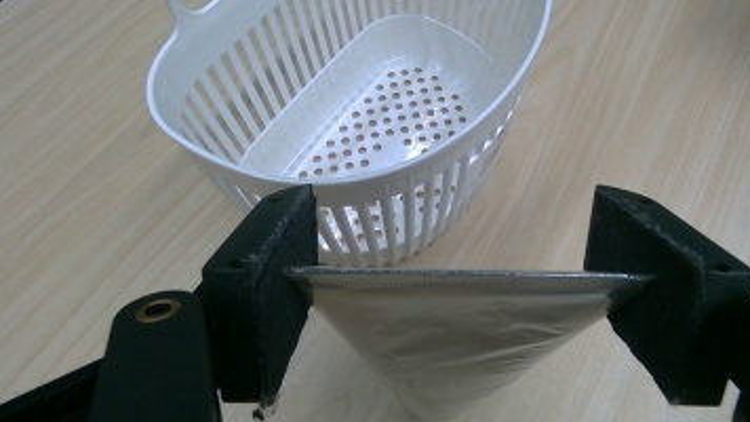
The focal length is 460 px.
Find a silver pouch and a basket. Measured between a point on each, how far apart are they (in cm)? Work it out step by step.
Silver pouch: at (451, 328), depth ≈ 7.7 cm
Basket: at (336, 83), depth ≈ 25.7 cm
Offset across the image ≈ 9.5 cm
Depth offset = 25.7 − 7.7 = 18.0 cm
Distance = √(offset across the image² + depth offset²) = √(9.5² + 18.0²) = 20.4 cm
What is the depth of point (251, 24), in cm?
18.9
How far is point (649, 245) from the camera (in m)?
0.078
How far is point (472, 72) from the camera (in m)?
0.262
